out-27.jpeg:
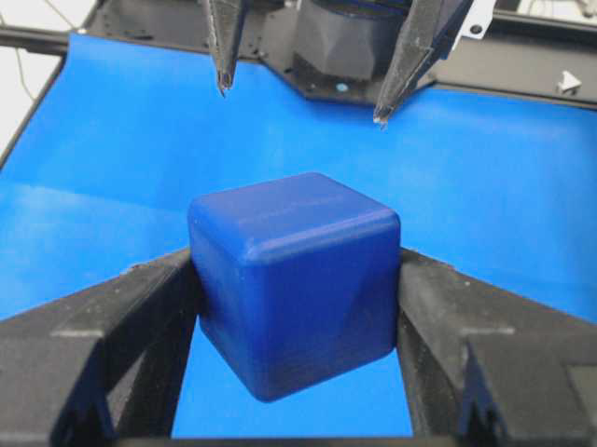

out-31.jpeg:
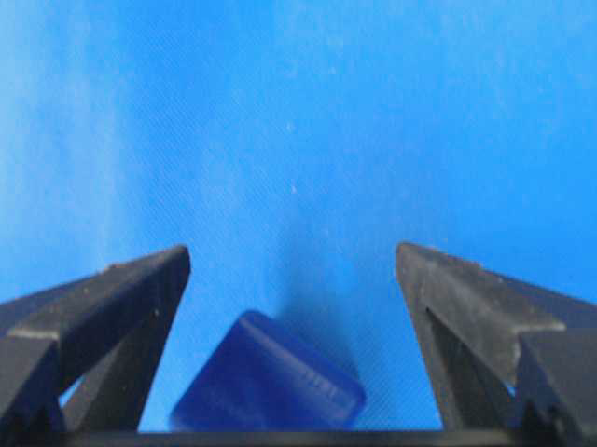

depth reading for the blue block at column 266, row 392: 15.8 cm
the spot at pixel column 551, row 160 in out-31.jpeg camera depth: 20.6 cm
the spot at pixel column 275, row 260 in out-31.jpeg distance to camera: 20.6 cm
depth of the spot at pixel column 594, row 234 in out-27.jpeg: 56.0 cm
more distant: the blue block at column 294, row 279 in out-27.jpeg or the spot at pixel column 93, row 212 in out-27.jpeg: the spot at pixel column 93, row 212 in out-27.jpeg
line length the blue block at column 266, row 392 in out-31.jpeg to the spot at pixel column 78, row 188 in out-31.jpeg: 10.7 cm
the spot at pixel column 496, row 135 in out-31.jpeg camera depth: 20.9 cm
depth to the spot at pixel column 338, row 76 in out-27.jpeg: 63.3 cm
